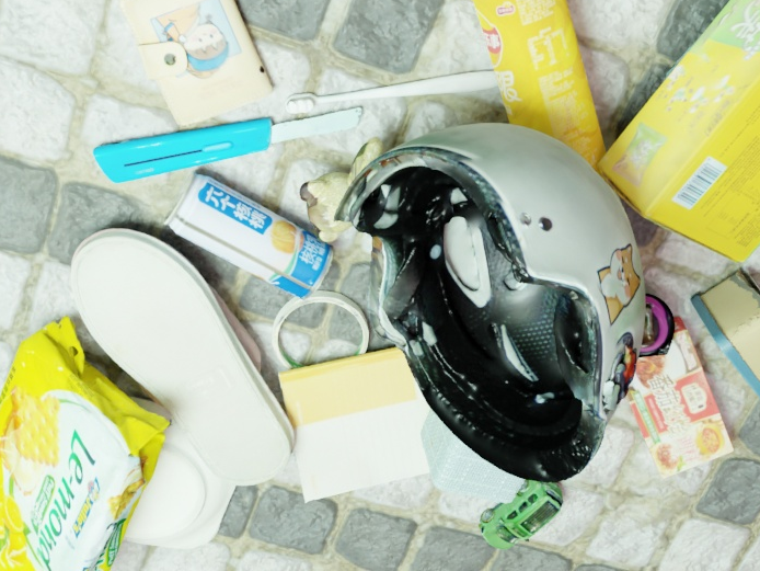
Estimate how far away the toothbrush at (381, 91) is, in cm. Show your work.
Edges: (285, 105), (496, 78)
True size across the line of sight ≈ 17.1 cm
Size in pixels = sqrt((496 - 285)^2 + (105 - 78)^2) = 213 px
Focal length ≈ 1000 px
Depth = focal length * true size / size in pixels = 1000 * 17.1 / 213 = 80.3 cm
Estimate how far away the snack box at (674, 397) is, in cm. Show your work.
Edges: (675, 319), (727, 455)
True size across the line of sight ≈ 13.7 cm
Size in pixels = sqrt((727 - 675)^2 + (455 - 319)^2) = 146 px
Depth = focal length * true size / size in pixels = 1000 * 13.7 / 146 = 93.8 cm
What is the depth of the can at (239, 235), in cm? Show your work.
Edges: (181, 198), (324, 277)
True size across the line of sight ≈ 13.5 cm
Size in pixels = sqrt((324 - 181)^2 + (277 - 198)^2) = 163 px
Depth = focal length * true size / size in pixels = 1000 * 13.5 / 163 = 82.8 cm
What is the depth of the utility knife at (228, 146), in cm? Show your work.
Edges: (96, 163), (361, 119)
True size across the line of sight ≈ 21.8 cm
Size in pixels = sqrt((361 - 96)^2 + (163 - 119)^2) = 269 px
Depth = focal length * true size / size in pixels = 1000 * 21.8 / 269 = 81.0 cm
